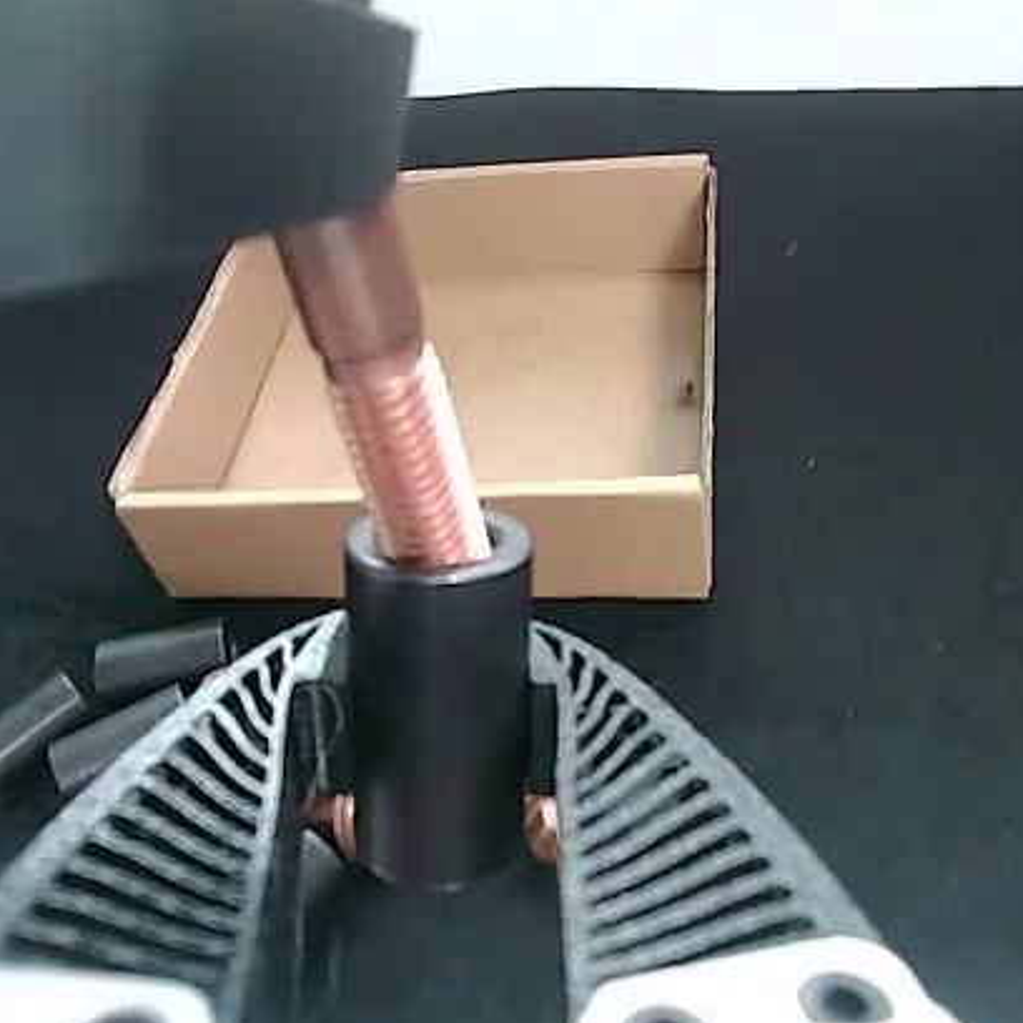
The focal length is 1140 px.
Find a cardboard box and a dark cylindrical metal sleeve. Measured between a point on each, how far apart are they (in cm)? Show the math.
Cardboard box: pixel (567, 274), depth ≈ 42.1 cm
Dark cylindrical metal sleeve: pixel (440, 703), depth ≈ 11.4 cm
Difference in the image plane ≈ 10.1 cm
Depth difference = 42.1 - 11.4 = 30.7 cm
Distance = √(difference in the image plane² + depth difference²) = √(10.1² + 30.7²) = 32.3 cm
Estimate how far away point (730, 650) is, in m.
0.30
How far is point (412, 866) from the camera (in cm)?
12.3
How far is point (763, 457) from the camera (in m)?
0.35
